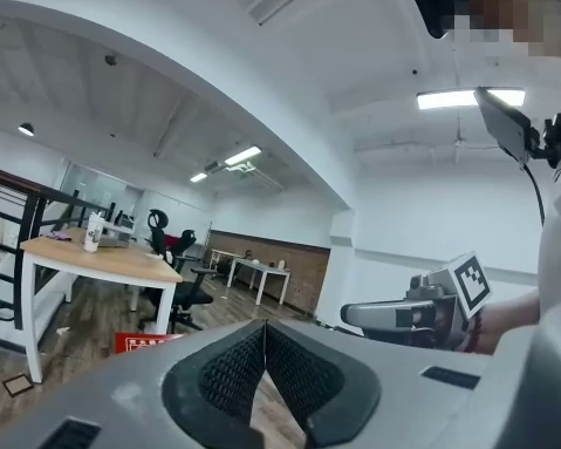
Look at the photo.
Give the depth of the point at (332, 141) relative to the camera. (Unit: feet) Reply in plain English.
In this image, the depth of the point at (332, 141) is roughly 8.2 feet.
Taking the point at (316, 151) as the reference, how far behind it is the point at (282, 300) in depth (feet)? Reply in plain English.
The difference in camera distance, the point at (282, 300) minus the point at (316, 151), is 4.8 feet.
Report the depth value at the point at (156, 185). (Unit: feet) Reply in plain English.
The point at (156, 185) sits 17.8 feet from the camera.
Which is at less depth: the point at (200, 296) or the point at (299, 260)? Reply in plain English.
In this photo, of the point at (200, 296) and the point at (299, 260), the one closer to the camera is the point at (200, 296).
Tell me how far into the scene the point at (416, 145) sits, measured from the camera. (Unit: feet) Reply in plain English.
The distance between the lens and the point at (416, 145) is 7.8 feet.
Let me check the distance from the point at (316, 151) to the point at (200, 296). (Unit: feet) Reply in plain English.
The 3D distance between the point at (316, 151) and the point at (200, 296) comes to 7.0 feet.
